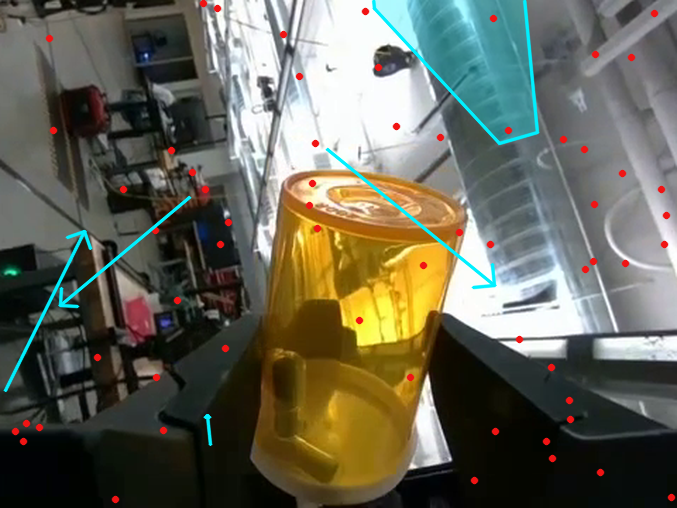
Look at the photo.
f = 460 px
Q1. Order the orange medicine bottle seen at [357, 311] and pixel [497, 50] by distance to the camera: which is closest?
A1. the orange medicine bottle seen at [357, 311]

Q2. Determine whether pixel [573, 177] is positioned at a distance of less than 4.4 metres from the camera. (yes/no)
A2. yes

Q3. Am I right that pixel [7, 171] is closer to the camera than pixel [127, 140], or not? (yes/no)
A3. yes

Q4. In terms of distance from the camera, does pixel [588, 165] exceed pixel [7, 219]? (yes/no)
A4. no

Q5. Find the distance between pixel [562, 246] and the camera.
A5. around 2.10 metres

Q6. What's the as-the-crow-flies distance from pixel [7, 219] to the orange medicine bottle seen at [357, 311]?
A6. around 3.43 metres

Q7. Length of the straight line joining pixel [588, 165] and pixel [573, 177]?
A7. around 0.09 metres

